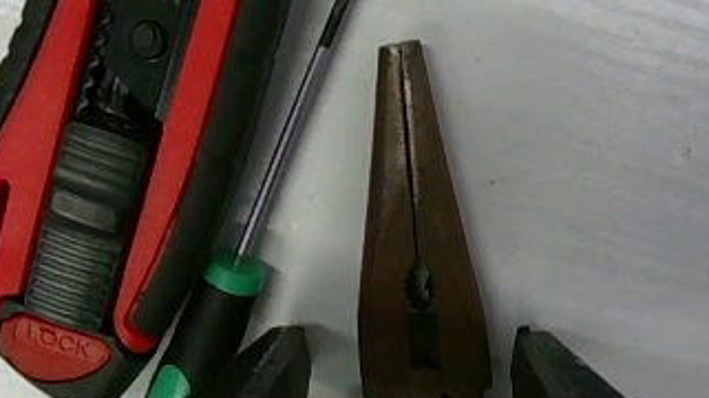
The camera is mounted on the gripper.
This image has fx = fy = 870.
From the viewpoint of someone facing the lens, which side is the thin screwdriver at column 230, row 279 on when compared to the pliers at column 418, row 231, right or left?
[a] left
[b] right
b

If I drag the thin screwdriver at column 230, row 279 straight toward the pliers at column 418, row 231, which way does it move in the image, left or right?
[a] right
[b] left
a

